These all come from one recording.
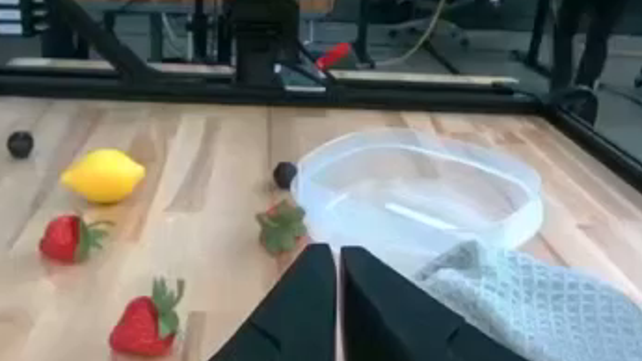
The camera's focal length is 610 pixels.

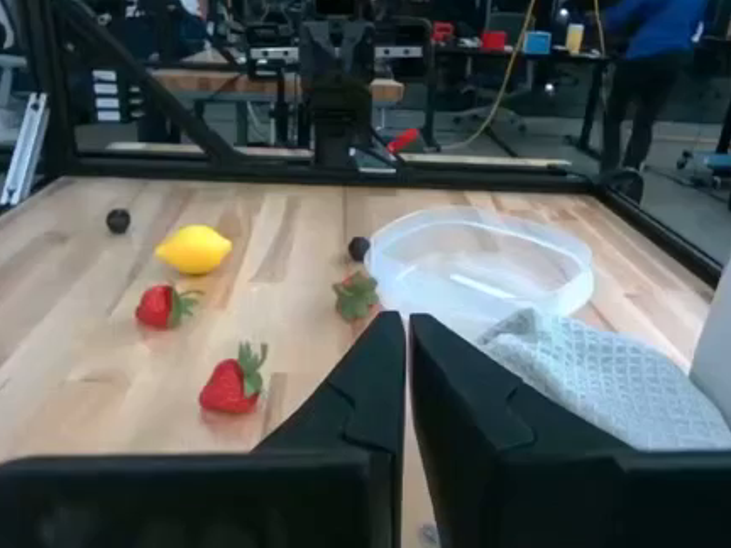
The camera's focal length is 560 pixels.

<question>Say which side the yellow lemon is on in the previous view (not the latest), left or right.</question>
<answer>left</answer>
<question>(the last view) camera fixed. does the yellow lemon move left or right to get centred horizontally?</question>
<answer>right</answer>
